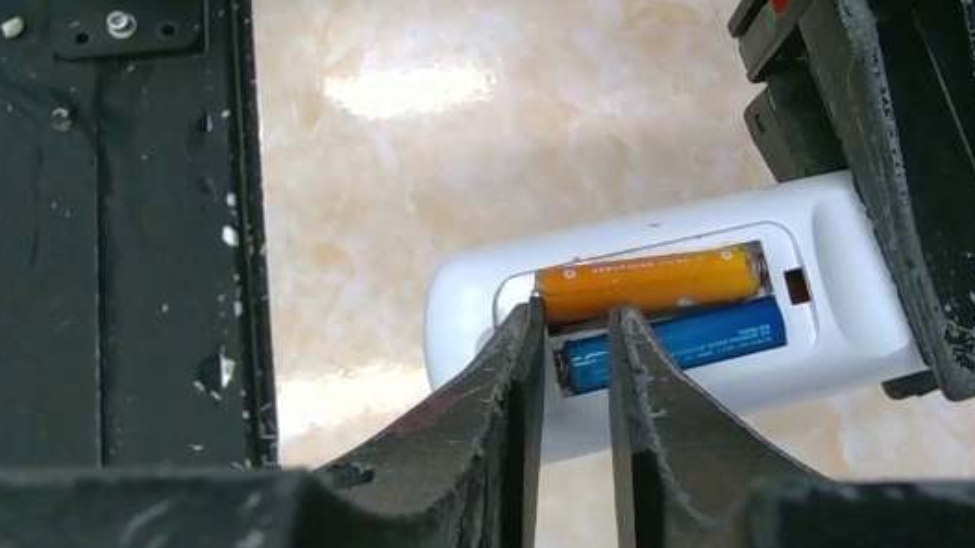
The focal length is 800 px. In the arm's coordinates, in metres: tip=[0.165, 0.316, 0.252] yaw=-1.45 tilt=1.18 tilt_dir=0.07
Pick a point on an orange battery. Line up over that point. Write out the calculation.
Orange battery: pixel (692, 278)
Spot straight below the gripper: (576, 321)
Error right in the image ≈ 0.022 m
Error up in the image ≈ 0.007 m
Image right, in the arm's axes = (cos(yaw), sin(yaw)) = (cos(-1.45), sin(-1.45)) = (0.121, -0.993)
Image up, in the arm's axes = (-sin(yaw), cos(yaw)) = (0.993, 0.121)
Move = error right × image right + error up × image up = 0.022 × (0.121, -0.993) + 0.007 × (0.993, 0.121) = (0.010, -0.021) m
Target = tip + move = (0.165, 0.316) + (0.010, -0.021) = (0.175, 0.295) m
Distance to move = √(0.010² + (-0.021)²) = 0.023 m
Lined up before moving (within 0.02 m)? 0.023 ≥ 0.02, so no
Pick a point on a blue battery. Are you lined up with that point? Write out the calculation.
Blue battery: pixel (737, 330)
Spot straight below the gripper: (576, 321)
Error right in the image ≈ 0.031 m
Error up in the image ≈ -0.002 m
Image right, in the arm's axes = (cos(yaw), sin(yaw)) = (cos(-1.45), sin(-1.45)) = (0.121, -0.993)
Image up, in the arm's axes = (-sin(yaw), cos(yaw)) = (0.993, 0.121)
Move = error right × image right + error up × image up = 0.031 × (0.121, -0.993) + (-0.002) × (0.993, 0.121) = (0.002, -0.031) m
Target = tip + move = (0.165, 0.316) + (0.002, -0.031) = (0.167, 0.285) m
Distance to move = √(0.002² + (-0.031)²) = 0.031 m
Lined up (within 0.02 m)? 0.031 ≥ 0.02, so no
